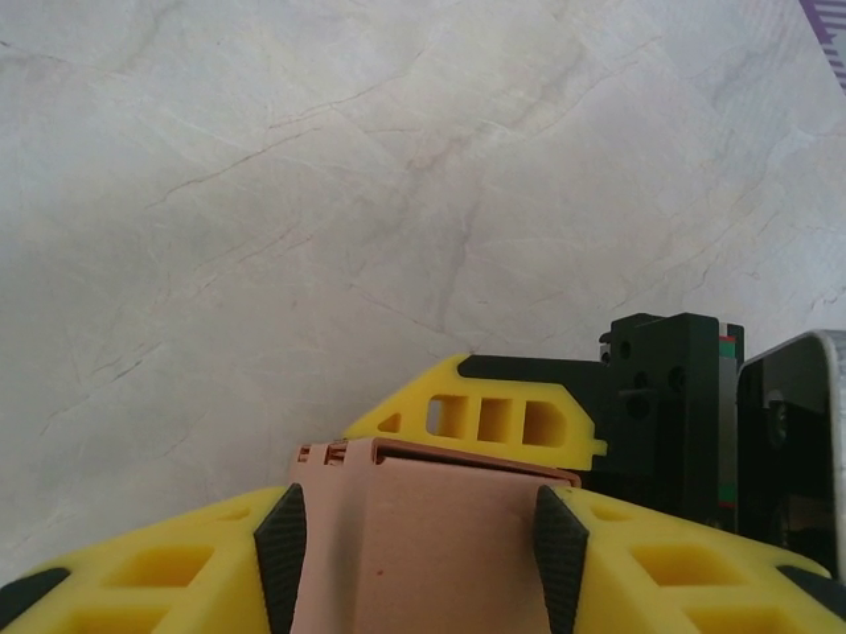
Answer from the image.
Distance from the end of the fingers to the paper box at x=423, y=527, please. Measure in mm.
4
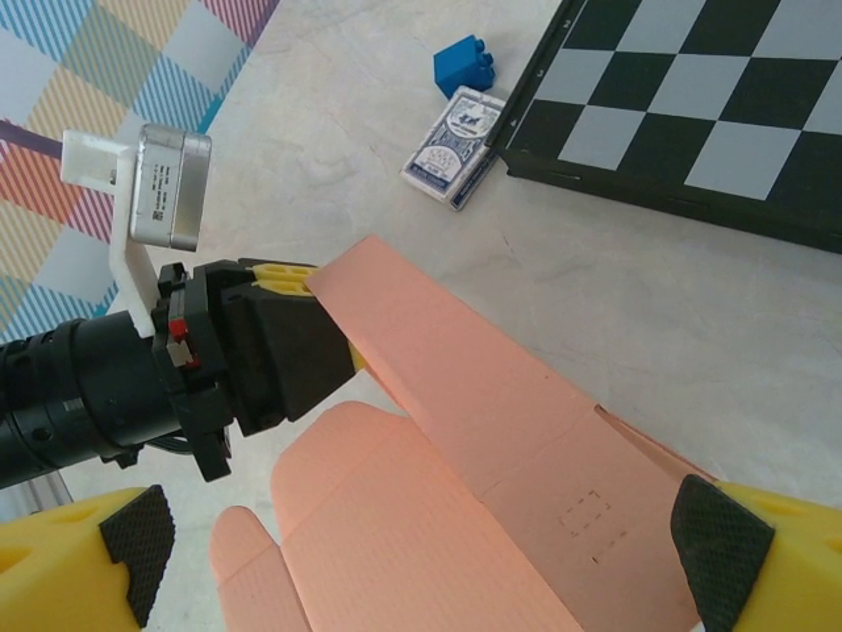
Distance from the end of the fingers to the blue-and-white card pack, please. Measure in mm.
346
